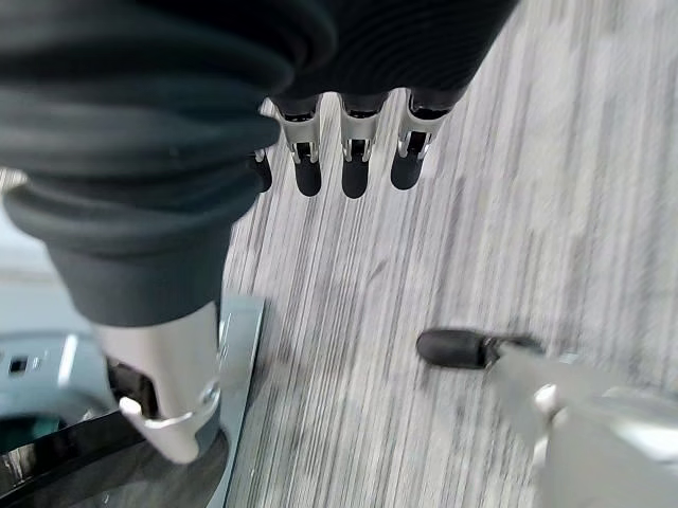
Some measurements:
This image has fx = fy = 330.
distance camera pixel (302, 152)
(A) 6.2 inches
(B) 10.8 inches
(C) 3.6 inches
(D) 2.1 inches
(A)
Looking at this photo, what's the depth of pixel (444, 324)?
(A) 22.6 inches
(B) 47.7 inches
(A)
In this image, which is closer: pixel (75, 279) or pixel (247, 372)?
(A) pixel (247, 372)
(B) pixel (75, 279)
(B)
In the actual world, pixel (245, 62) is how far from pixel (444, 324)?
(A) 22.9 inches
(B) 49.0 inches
(A)
